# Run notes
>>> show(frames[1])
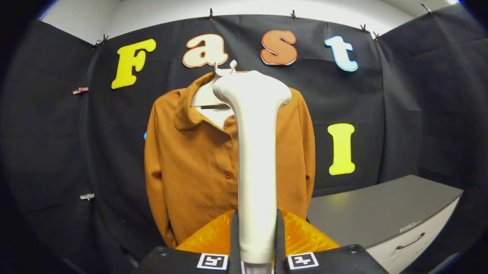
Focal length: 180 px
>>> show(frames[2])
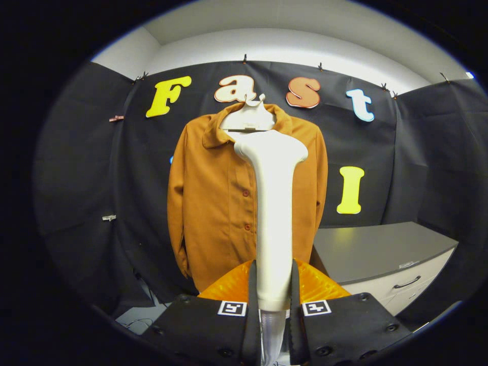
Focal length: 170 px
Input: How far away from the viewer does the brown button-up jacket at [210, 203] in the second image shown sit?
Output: Around 17.0in.
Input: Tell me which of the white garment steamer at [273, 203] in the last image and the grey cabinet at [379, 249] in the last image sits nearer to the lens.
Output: The white garment steamer.
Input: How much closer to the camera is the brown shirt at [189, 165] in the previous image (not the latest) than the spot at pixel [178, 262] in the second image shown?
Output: 2.5in.
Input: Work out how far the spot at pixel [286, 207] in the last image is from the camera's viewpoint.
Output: Around 5.0in.
